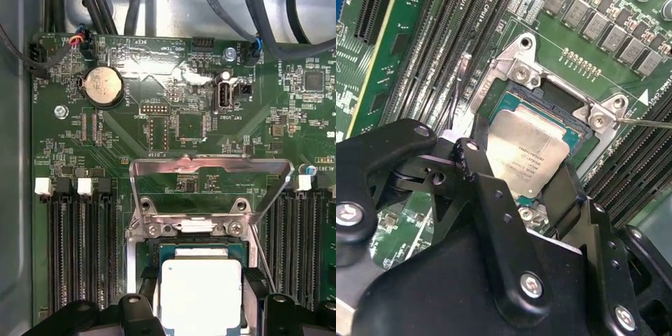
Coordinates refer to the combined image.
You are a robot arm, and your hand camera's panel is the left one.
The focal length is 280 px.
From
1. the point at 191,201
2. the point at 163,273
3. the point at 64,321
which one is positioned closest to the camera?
the point at 64,321

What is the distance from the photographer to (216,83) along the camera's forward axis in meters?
0.160

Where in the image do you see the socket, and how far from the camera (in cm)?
(149, 250), 15.9 cm

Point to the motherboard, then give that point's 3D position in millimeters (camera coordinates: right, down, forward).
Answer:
(193,127), at (15, -24, 161)

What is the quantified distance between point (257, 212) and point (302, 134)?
2.17 inches

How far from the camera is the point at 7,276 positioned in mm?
141

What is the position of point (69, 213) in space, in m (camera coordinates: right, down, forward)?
(-0.055, 0.026, 0.157)

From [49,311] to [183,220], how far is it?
95 millimetres

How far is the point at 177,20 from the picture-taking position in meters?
0.175

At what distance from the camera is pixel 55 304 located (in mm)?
160

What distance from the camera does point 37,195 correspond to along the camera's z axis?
0.158m

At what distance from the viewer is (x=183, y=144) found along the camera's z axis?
0.529 ft

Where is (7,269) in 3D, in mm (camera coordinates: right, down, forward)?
(-80, 51, 141)

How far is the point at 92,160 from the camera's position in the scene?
160 mm

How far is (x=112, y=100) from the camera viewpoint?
155 mm

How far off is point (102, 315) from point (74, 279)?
0.064 metres

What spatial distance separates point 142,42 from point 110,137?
0.058m

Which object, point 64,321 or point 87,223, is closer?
point 64,321

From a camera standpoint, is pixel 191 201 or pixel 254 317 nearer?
pixel 254 317
